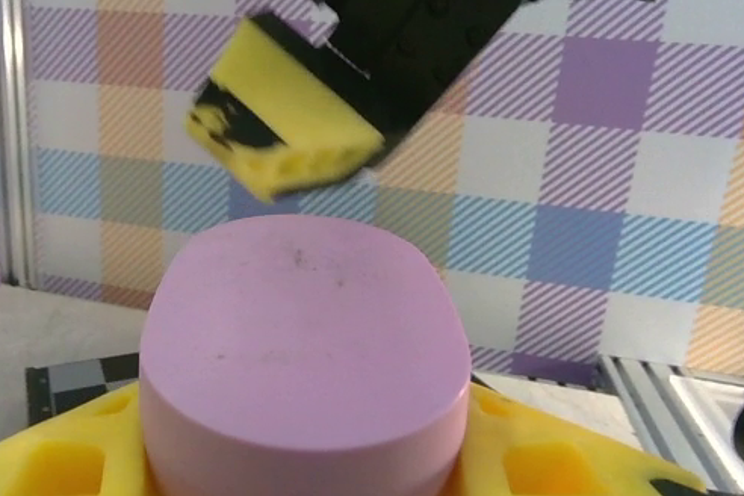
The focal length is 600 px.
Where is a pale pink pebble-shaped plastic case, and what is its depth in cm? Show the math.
Location: (304, 360)
Endpoints: (141, 385), (468, 385)
Apparent span = 468 − 141 = 327 px
Physical span ≈ 3.4 cm
Depth = focal length × physical span ÷ apparent span = 600 × 3.4 ÷ 327 = 6.2 cm
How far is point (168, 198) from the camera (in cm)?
74.4
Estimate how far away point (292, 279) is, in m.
0.075
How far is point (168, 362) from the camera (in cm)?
6.2
